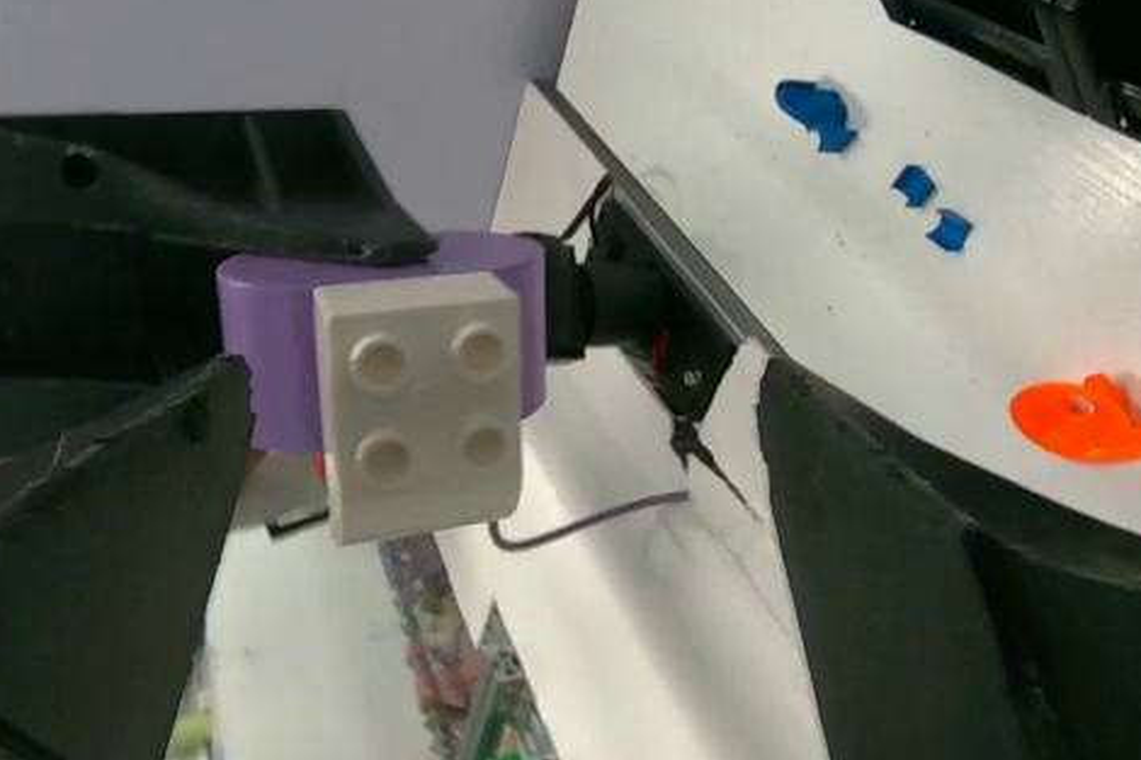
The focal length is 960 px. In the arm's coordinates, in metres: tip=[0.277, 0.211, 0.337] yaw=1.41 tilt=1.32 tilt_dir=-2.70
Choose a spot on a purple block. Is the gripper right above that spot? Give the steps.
Purple block: pixel (265, 292)
Where the gripper would land: (513, 370)
Gap right in the image ≈ -0.033 m
Gap up in the image ≈ 0.013 m
Image right, in the arm's axes = (cos(yaw), sin(yaw)) = (cos(1.41), sin(1.41)) = (0.160, 0.987)
Image up, in the arm's axes = (-sin(yaw), cos(yaw)) = (-0.987, 0.160)
Move = gap right · image right + gap up · image up = -0.033 · (0.160, 0.987) + 0.013 · (-0.987, 0.160) = (-0.018, -0.030) m
New position = tip + move = (0.277, 0.211) + (-0.018, -0.030) = (0.259, 0.181) m
Length of the move = √((-0.018)² + (-0.030)²) = 0.035 m
Lined up (within 0.02 m)? 0.035 ≥ 0.02, so no
